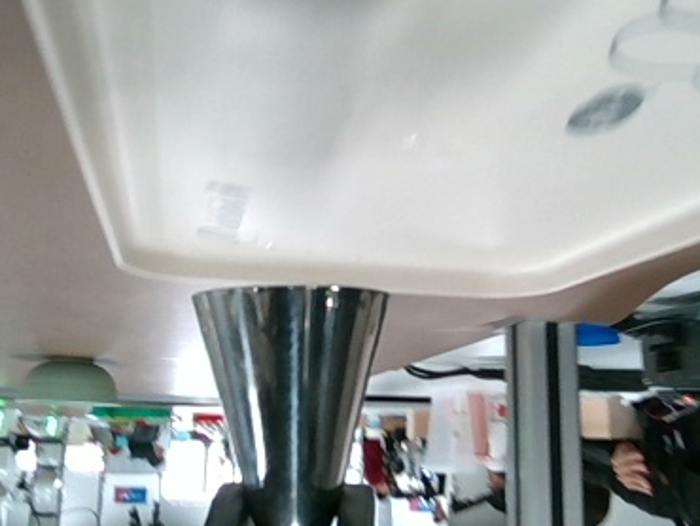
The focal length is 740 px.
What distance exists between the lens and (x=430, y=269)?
386 millimetres

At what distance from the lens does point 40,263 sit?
0.407 m

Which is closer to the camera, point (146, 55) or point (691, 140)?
point (146, 55)

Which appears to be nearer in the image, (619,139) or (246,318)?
(246,318)

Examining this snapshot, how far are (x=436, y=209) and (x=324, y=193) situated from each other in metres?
0.046

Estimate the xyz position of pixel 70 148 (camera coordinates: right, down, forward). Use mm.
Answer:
(-91, -37, 238)

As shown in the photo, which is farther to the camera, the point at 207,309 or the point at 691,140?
the point at 691,140

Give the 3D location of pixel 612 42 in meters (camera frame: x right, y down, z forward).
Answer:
(0.059, -0.050, 0.166)

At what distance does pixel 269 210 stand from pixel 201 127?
0.082 m

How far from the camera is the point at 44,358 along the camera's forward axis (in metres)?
0.959

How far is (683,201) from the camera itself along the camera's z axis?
0.274 m

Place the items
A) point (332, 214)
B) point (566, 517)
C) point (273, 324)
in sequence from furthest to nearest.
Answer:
point (566, 517) → point (332, 214) → point (273, 324)

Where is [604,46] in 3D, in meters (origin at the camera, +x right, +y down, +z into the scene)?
(0.058, -0.049, 0.168)

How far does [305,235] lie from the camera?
33.0 cm

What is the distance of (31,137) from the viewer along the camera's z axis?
22.9cm

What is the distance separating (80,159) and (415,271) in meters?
0.205

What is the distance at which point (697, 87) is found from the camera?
18.7cm

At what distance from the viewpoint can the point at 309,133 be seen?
21.8 cm

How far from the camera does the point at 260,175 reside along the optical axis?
25.3 cm

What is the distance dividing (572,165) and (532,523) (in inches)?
11.88

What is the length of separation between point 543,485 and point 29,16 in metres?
0.420

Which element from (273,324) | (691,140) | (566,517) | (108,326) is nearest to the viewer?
(273,324)

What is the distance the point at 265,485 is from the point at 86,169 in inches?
5.14
